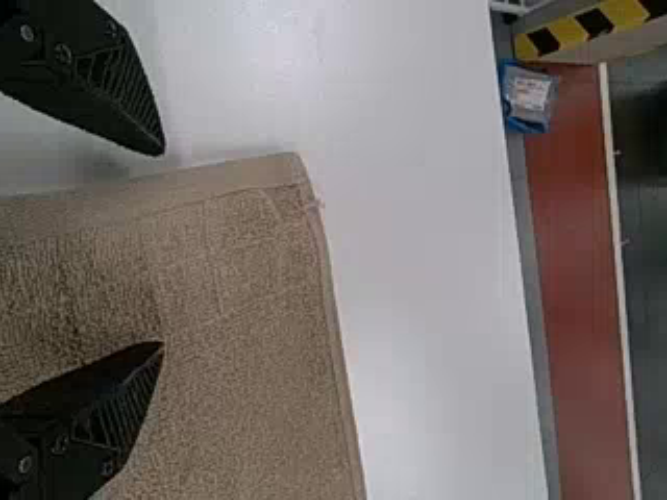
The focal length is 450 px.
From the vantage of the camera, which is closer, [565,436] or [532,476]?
[532,476]

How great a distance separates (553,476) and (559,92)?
183.4cm

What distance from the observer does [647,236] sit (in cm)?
291.7

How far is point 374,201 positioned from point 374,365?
105 millimetres

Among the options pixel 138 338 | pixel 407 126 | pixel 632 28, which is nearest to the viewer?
pixel 138 338

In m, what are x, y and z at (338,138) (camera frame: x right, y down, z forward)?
(0.003, -0.066, 0.268)

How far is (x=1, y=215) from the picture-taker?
16.6 centimetres

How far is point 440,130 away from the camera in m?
0.32

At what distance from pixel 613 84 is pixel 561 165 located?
0.82 m

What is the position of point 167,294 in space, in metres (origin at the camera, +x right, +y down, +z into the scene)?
(-0.076, 0.020, 0.206)

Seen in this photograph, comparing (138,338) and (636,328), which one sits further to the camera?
(636,328)

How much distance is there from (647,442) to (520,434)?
11.046ft

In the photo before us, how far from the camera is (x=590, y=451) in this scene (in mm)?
2398

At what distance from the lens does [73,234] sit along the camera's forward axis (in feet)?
0.60

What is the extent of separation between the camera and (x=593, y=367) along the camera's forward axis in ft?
7.89

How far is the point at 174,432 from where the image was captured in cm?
21.0

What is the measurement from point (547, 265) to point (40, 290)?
2194 millimetres

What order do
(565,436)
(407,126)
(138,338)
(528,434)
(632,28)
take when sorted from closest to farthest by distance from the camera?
1. (138,338)
2. (407,126)
3. (528,434)
4. (632,28)
5. (565,436)

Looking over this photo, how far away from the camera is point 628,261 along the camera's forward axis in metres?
2.70

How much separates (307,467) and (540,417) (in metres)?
2.14

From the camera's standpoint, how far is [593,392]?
2.41 metres

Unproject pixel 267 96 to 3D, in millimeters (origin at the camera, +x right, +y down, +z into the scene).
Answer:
(-35, -82, 239)

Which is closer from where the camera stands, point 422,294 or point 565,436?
point 422,294
